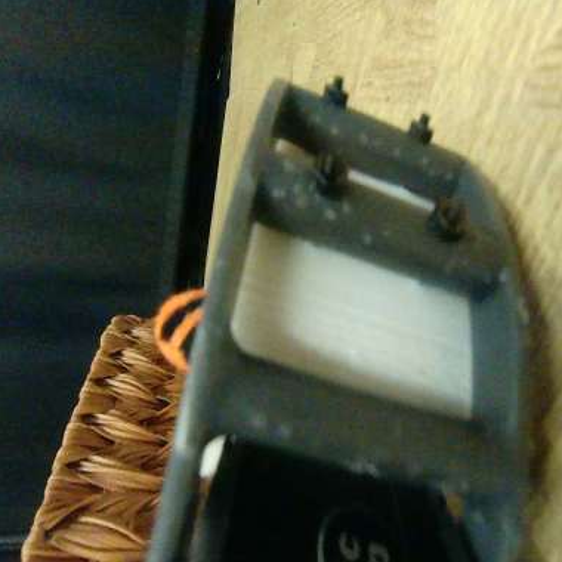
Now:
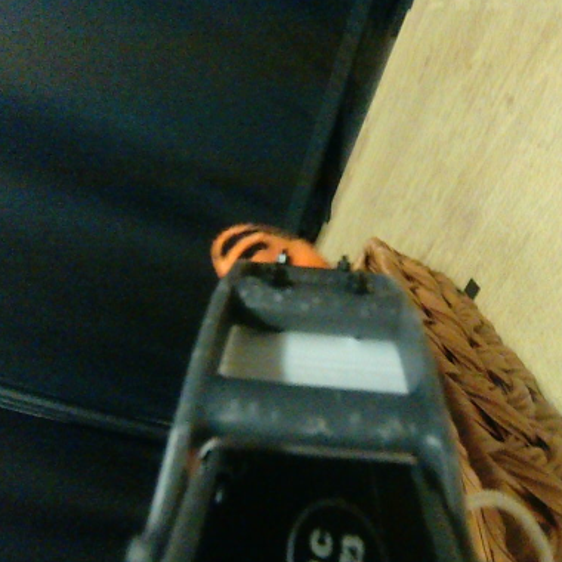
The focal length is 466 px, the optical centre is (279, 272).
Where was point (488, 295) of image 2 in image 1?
hidden
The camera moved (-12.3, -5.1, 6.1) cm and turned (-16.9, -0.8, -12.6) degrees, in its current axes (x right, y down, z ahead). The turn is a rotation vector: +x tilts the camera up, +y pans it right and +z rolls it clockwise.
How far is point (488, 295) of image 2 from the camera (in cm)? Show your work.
In image 1: hidden, so can't triangulate
Estimated depth ≈ 21.5 cm
